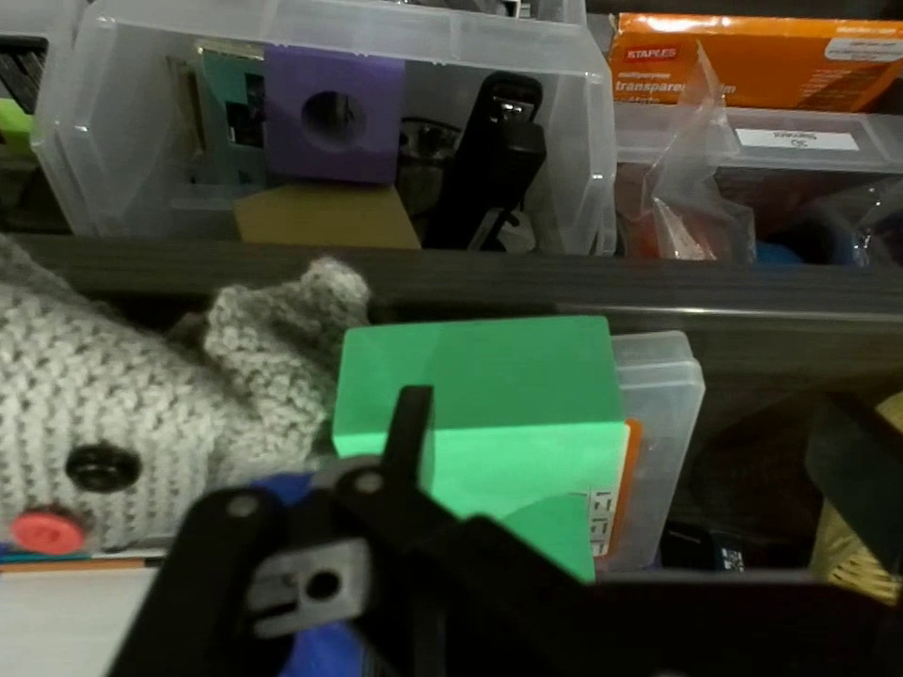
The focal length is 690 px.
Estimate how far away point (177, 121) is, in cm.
44.4
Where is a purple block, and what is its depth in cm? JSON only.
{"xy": [334, 164], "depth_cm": 41.3}
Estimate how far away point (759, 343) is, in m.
0.251
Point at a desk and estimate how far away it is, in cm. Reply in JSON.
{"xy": [835, 283], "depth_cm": 24.8}
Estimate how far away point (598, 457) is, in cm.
18.0
